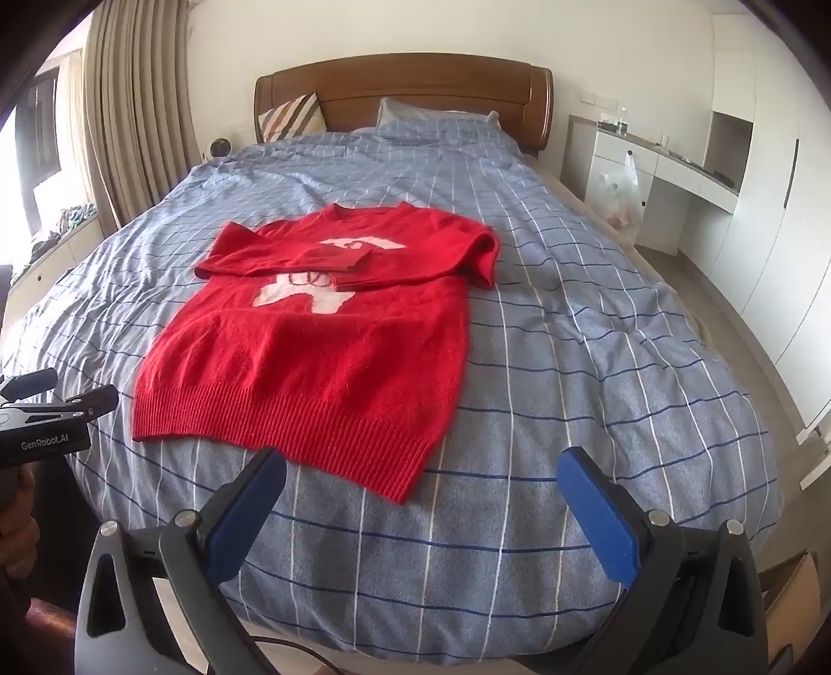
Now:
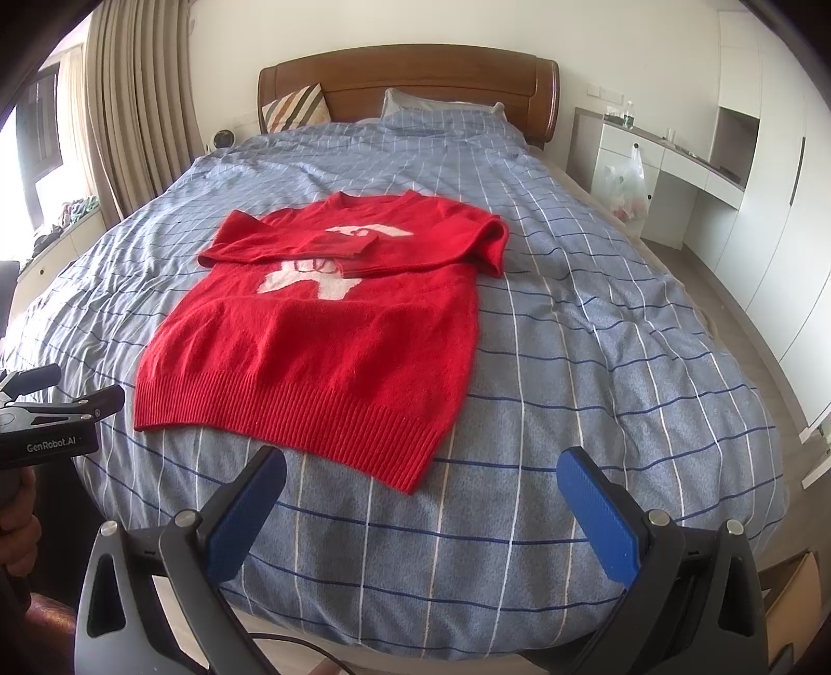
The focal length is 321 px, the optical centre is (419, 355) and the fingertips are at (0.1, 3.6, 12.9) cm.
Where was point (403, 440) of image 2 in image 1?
[394, 452]
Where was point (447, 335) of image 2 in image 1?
[438, 348]
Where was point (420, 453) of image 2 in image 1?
[411, 464]
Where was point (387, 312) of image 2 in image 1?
[380, 326]
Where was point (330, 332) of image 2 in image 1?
[324, 345]
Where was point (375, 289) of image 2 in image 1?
[368, 302]
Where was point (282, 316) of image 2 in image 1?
[277, 329]
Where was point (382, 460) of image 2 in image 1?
[374, 471]
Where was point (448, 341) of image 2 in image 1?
[439, 354]
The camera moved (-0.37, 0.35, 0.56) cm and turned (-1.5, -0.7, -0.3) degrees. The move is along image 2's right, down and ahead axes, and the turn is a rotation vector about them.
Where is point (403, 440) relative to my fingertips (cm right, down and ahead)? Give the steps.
Same point in image 1: (394, 452)
Lens distortion: small
Corrected for the turn = (394, 452) rotated by (1.5, 0.7, 0.3) degrees = (398, 443)
Parallax in x = 398 - 403 = -5 px, too small to triangulate
Depth ≈ 20.4 cm
Right of the camera ≈ -1.1 cm
Down from the camera ≈ 5.6 cm
From the fingertips = (right, down, depth) - fingertips = (-1.1, 5.6, 20.4) - (0.1, 3.6, 12.9) = (-1.2, 2.0, 7.5) cm
Is that point where the fingertips would close? no
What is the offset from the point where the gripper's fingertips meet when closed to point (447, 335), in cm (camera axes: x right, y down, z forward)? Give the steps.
Same point in image 1: (438, 348)
Lens distortion: small
Corrected for the turn = (438, 348) rotated by (1.5, 0.7, 0.3) degrees = (442, 340)
Parallax in x = 442 - 447 = -5 px, too small to triangulate
Depth ≈ 26.6 cm
Right of the camera = (x - centre x) * depth / focal length = (447 - 419) * 26.6 / 321 = 2.3 cm
Down from the camera = (y - centre y) * depth / focal length = (335 - 355) * 26.6 / 321 = -1.7 cm
From the fingertips = (right, down, depth) - fingertips = (2.3, -1.7, 26.6) - (0.1, 3.6, 12.9) = (2.2, -5.3, 13.7) cm
Is that point where the fingertips would close? no
